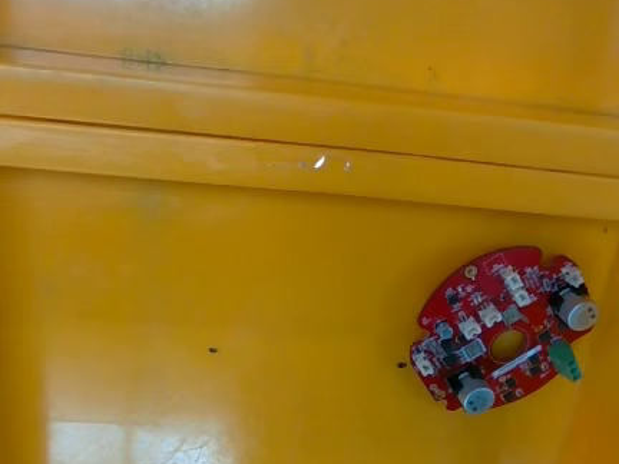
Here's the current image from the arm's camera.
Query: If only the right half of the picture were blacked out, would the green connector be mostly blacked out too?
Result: yes
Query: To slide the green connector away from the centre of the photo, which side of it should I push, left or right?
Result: left
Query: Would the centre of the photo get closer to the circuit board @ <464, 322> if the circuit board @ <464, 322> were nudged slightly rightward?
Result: no
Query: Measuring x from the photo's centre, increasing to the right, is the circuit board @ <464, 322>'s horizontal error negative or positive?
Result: positive
